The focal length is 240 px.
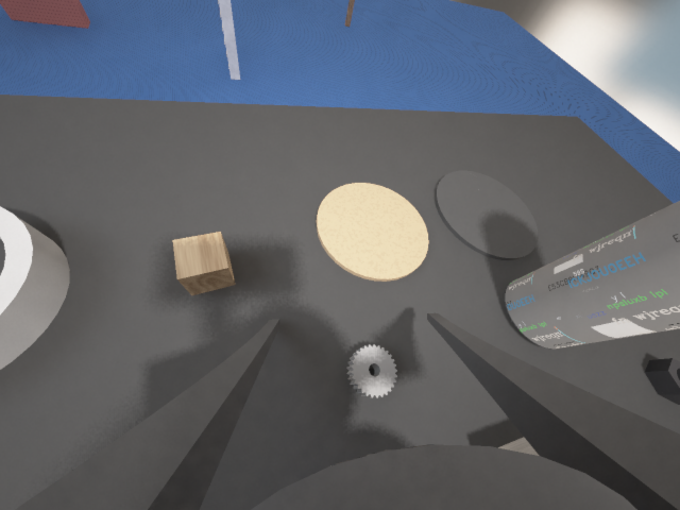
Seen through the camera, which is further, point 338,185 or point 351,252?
point 338,185

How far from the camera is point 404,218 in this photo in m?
0.204

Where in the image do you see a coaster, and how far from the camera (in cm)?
(372, 232), 19.0 cm

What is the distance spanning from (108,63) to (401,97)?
1.943 meters

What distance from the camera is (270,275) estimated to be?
0.160m

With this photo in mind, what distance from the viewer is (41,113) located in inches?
7.24

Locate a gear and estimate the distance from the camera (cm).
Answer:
(379,368), 13.7 cm

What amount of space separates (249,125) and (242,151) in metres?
0.035

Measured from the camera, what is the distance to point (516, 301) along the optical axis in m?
0.173

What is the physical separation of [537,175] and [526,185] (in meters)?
0.032

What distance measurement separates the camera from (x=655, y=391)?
17.8cm

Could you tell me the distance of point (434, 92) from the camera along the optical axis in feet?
7.037

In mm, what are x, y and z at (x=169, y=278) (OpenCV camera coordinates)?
(-101, 14, 145)

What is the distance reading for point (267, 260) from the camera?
16.4cm

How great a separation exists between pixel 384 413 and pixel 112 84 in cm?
206.9

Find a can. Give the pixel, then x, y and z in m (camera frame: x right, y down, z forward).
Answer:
(605, 287), at (0.136, 0.017, 0.126)

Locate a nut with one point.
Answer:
(665, 377)

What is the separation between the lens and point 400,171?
0.783 ft

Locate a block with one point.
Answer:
(203, 262)

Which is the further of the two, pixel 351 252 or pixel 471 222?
pixel 471 222

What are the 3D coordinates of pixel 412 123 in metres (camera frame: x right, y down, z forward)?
(0.085, -0.153, 0.286)

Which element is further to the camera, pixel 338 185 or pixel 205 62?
pixel 205 62
